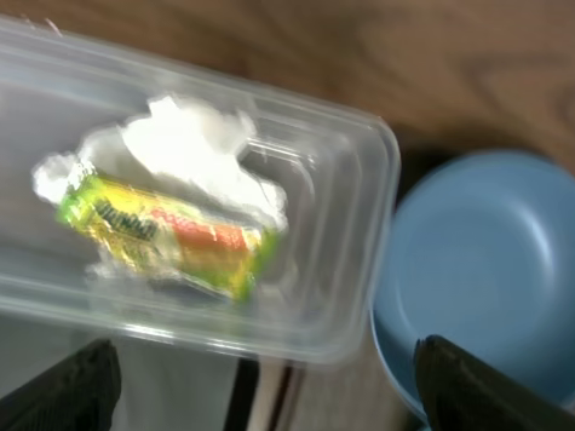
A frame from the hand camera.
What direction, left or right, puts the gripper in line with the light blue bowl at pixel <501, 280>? right
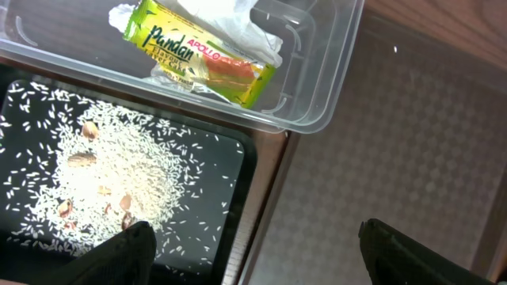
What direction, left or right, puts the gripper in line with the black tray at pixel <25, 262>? left
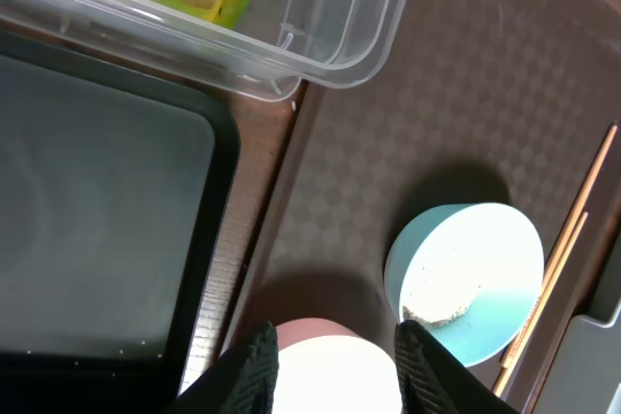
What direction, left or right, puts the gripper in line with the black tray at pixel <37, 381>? left
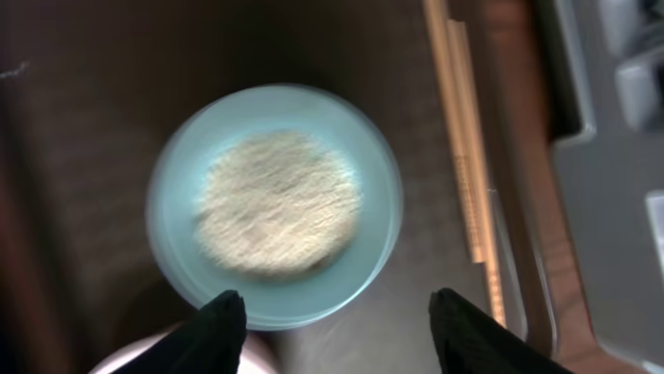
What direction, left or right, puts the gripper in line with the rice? left
